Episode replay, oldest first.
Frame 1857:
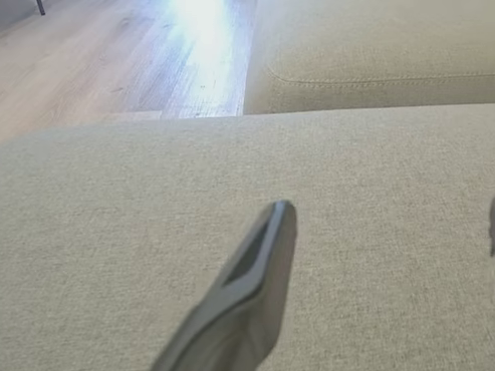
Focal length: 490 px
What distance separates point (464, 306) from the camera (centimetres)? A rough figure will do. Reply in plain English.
The image puts point (464, 306) at a depth of 23 cm.

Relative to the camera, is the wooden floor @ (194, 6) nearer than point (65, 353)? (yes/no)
no

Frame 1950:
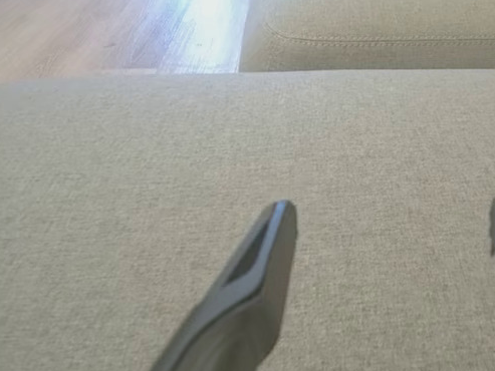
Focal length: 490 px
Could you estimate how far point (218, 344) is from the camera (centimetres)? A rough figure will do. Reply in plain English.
The range from the camera to point (218, 344) is 8 cm.

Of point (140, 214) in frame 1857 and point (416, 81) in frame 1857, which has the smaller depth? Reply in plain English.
Of the two, point (140, 214) in frame 1857 and point (416, 81) in frame 1857, the one nearest the camera is point (140, 214) in frame 1857.

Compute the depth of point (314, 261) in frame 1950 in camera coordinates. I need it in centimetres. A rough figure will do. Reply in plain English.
Point (314, 261) in frame 1950 appears at a camera distance of 22 cm.

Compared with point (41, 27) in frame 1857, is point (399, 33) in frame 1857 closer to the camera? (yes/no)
yes

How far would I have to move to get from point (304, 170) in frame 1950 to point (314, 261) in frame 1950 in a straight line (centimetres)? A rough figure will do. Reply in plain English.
The distance separating point (304, 170) in frame 1950 and point (314, 261) in frame 1950 is roughly 7 cm.

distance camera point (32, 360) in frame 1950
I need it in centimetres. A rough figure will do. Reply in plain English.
Seen from the camera, point (32, 360) in frame 1950 lies at a depth of 21 cm.

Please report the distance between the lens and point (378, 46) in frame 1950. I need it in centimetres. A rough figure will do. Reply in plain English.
The distance between the lens and point (378, 46) in frame 1950 is 54 cm.

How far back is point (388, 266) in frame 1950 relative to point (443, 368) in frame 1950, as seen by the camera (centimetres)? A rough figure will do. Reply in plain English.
The distance from the camera to point (388, 266) in frame 1950 exceeds that to point (443, 368) in frame 1950 by 4 cm.

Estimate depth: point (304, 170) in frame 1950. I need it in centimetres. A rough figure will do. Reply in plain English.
In camera coordinates, point (304, 170) in frame 1950 has a depth of 27 cm.

